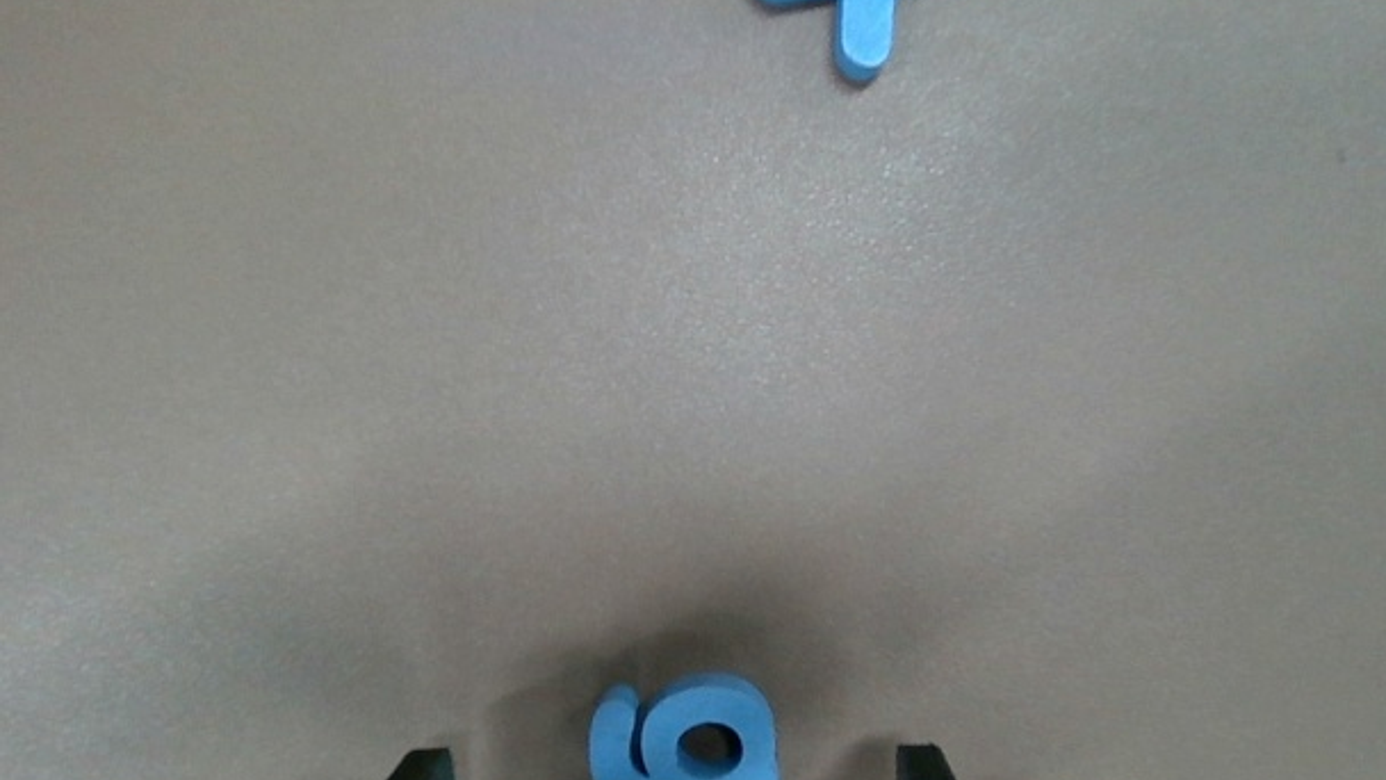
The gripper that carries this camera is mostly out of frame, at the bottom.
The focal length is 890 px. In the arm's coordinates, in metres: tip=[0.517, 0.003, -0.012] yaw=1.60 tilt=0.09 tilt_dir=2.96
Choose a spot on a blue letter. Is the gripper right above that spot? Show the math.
Blue letter: pixel (687, 753)
Spot straight below the gripper: (676, 769)
Gap right in the picture ~ 0.002 m
Gap up in the picture ~ 0.005 m
Picture right, in the arm's axes = (cos(yaw), sin(yaw)) = (cos(1.60), sin(1.60)) = (-0.029, 1.000)
Picture up, in the arm's axes = (-sin(yaw), cos(yaw)) = (-1.000, -0.029)
Move = gap right * picture right + gap up * picture up = 0.002 * (-0.029, 1.000) + 0.005 * (-1.000, -0.029) = (-0.005, 0.002) m
New position = tip + move = (0.517, 0.003) + (-0.005, 0.002) = (0.512, 0.005) m
Length of the move = sqrt((-0.005)**2 + 0.002**2) = 0.005 m
Lined up (within 0.02 m)? 0.005 < 0.02, so yes
